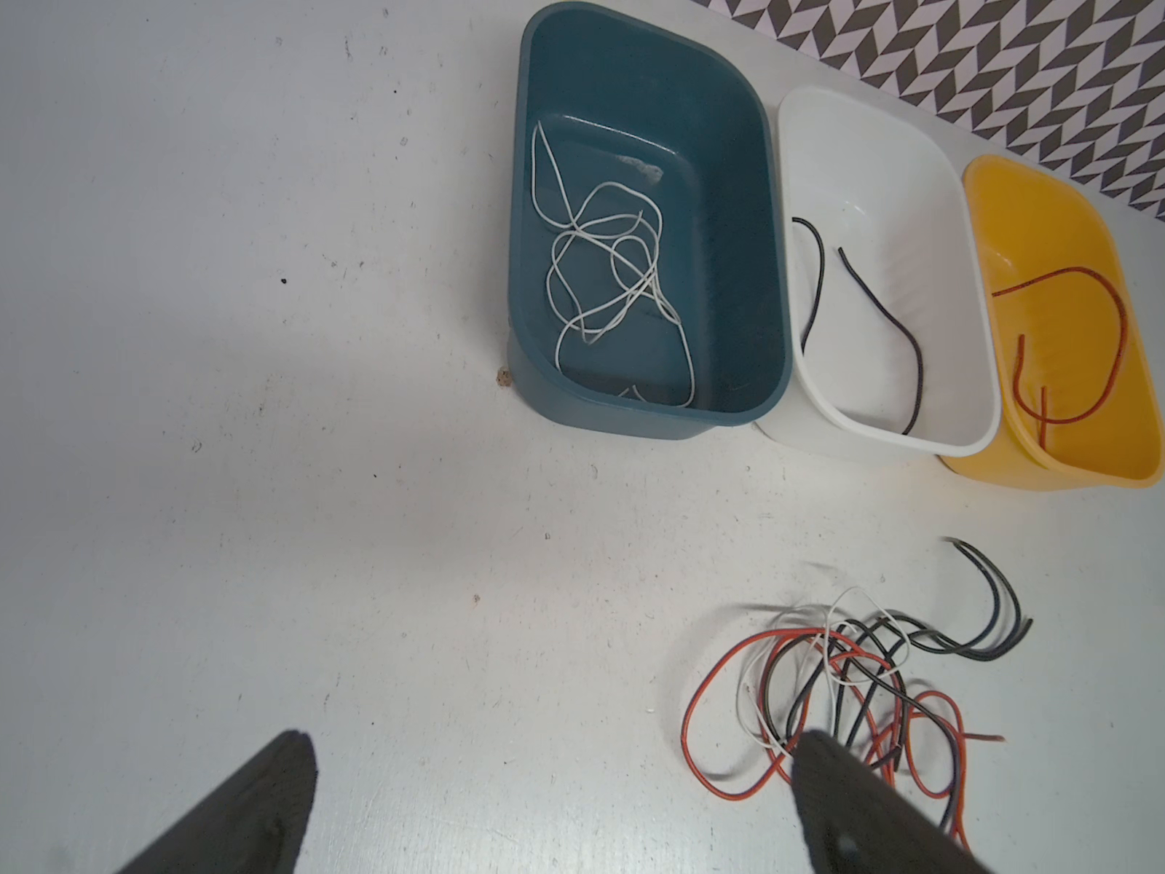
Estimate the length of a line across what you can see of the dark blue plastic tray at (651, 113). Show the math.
True span ≈ 17.0 cm
Edges: (512, 220), (781, 220)
Apparent span = 781 - 512 = 269 px
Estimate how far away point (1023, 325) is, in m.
0.45
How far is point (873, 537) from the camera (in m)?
0.36
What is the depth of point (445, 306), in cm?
30.9
